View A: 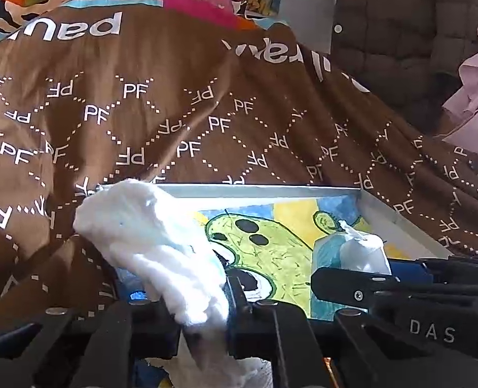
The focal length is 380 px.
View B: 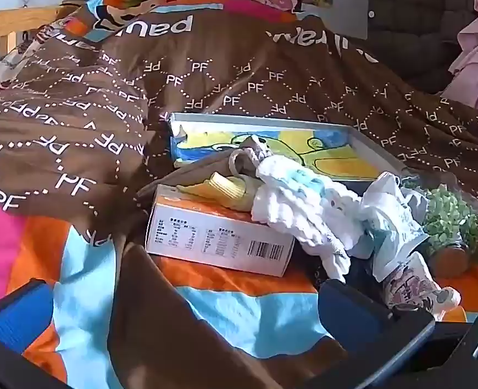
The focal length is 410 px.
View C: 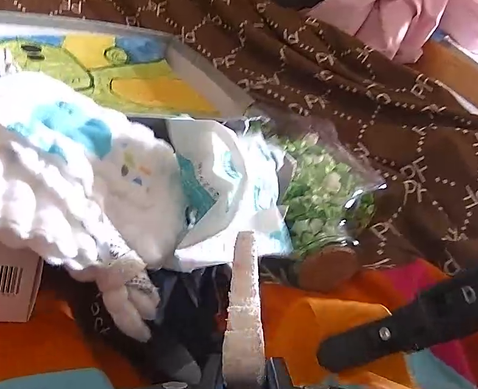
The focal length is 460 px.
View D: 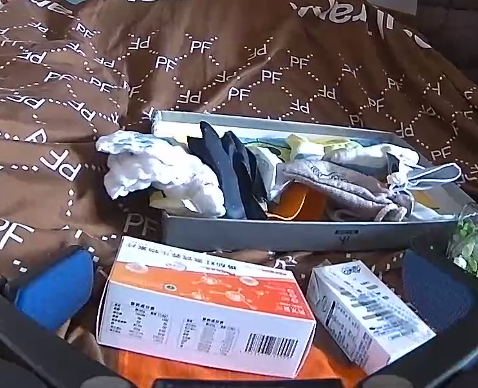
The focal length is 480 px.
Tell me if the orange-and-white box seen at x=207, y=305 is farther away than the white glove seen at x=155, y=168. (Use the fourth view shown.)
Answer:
No
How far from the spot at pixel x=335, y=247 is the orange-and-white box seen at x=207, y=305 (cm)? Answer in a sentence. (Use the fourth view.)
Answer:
The distance of the orange-and-white box seen at x=207, y=305 from the spot at pixel x=335, y=247 is about 20.5 cm.
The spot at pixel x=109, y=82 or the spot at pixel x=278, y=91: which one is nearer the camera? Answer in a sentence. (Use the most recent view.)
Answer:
Looking at the spot at pixel x=109, y=82 and the spot at pixel x=278, y=91, the camera sits closer to the spot at pixel x=109, y=82.
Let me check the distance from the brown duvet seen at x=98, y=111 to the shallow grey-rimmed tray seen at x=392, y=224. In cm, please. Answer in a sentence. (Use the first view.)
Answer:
The estimated distance from the shallow grey-rimmed tray seen at x=392, y=224 to the brown duvet seen at x=98, y=111 is 38.4 cm.
